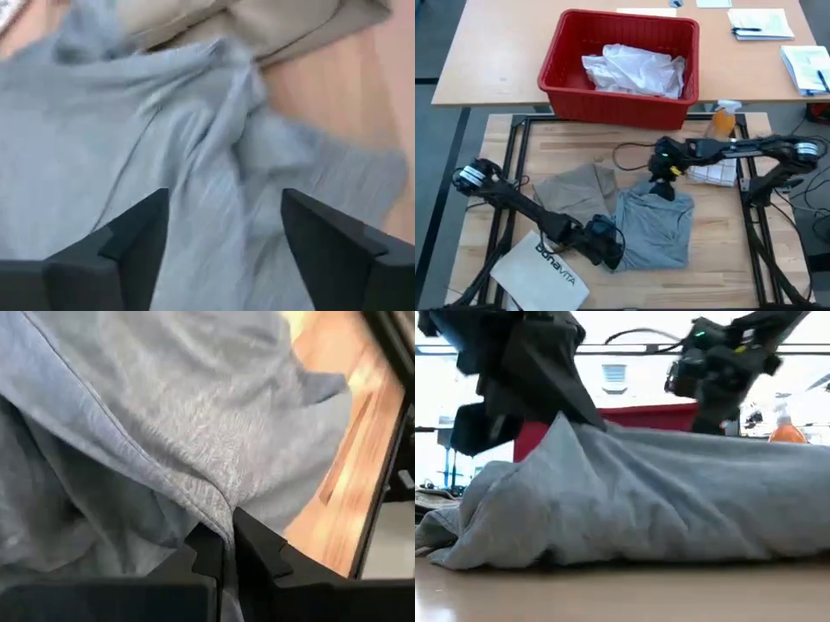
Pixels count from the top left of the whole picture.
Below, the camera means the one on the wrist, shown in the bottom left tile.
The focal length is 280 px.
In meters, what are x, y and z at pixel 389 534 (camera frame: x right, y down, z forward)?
(1.177, 0.440, 1.825)

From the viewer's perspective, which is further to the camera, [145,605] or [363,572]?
[363,572]

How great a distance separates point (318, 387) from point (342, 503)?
4.76 inches

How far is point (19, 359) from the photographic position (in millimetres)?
115

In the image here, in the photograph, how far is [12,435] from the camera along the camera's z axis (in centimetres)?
11.4

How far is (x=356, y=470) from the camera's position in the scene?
32.0 centimetres

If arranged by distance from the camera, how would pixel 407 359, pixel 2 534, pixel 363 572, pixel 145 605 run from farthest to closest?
1. pixel 407 359
2. pixel 363 572
3. pixel 2 534
4. pixel 145 605

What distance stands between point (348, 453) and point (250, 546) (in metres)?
0.289

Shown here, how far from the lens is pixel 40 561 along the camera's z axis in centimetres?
11.1

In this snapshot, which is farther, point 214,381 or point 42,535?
point 214,381

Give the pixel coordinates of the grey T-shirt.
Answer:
(218,511)

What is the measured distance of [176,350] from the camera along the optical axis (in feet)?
0.589

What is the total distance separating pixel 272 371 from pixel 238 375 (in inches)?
1.56

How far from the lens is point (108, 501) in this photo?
13.3 cm

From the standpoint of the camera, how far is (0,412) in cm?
11.3

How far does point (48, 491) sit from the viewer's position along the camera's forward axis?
0.120 metres

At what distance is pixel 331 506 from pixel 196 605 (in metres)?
0.274

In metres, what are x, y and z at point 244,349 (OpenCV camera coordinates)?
(0.029, -0.092, 0.221)
